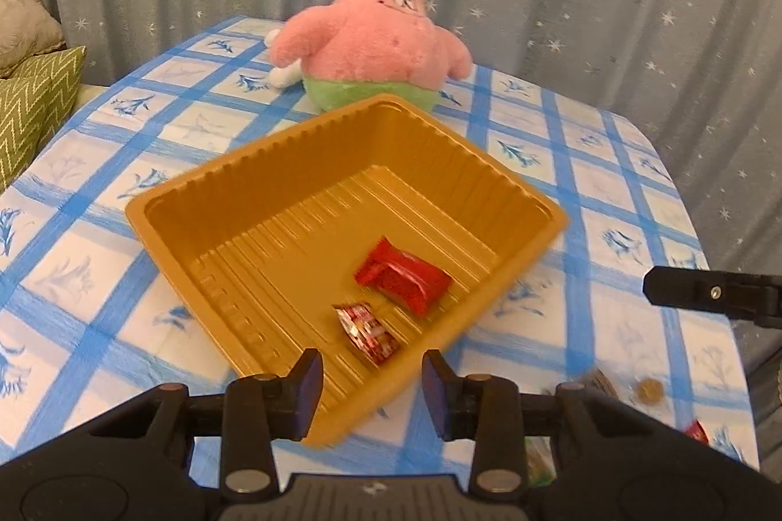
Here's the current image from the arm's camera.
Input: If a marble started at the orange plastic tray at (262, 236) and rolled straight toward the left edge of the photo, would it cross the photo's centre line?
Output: no
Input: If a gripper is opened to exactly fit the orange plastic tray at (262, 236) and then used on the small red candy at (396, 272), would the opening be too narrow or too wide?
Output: too wide
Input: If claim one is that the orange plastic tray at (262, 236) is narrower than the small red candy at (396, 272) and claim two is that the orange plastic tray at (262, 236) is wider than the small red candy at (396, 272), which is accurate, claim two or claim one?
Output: claim two
